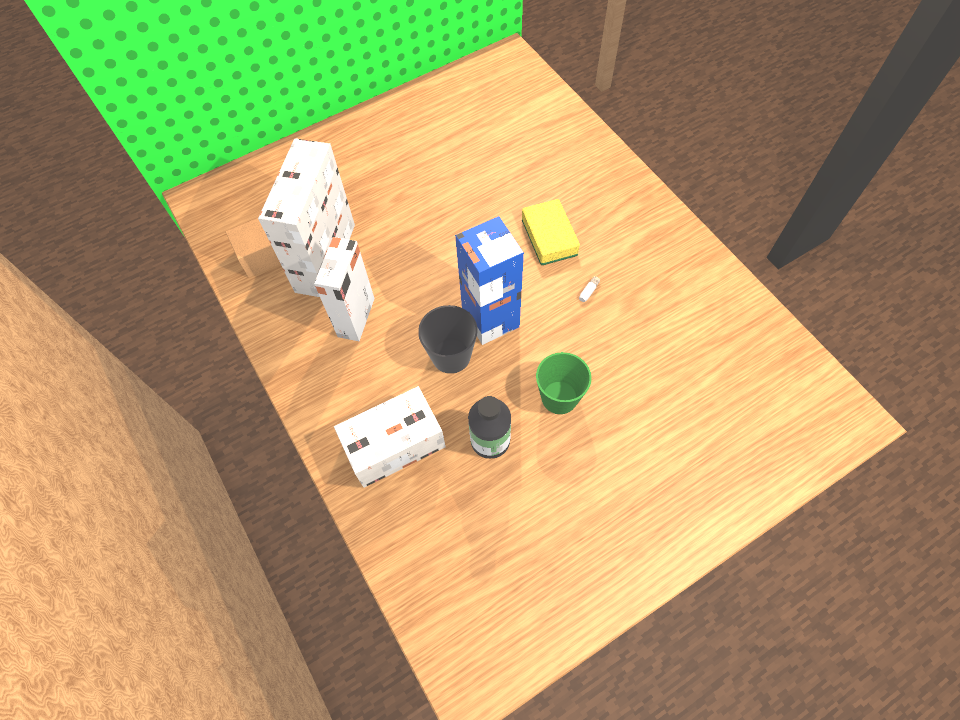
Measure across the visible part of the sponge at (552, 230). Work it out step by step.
Real span ≈ 7.5 cm
Edge pixels: (530, 240), (569, 223)
Span in the image = √((569 − 530)² + (240 − 223)²) = 43 px
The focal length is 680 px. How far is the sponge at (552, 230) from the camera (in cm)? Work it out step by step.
Distance = focal length × real span / span in the image = 680 × 7.5 / 43 = 118.6 cm
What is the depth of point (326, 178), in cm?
103.7
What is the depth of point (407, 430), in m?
0.952
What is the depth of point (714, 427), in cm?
101.7
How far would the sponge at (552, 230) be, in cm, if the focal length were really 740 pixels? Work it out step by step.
Distance = focal length × real span / span in the image = 740 × 7.5 / 43 = 129.1 cm
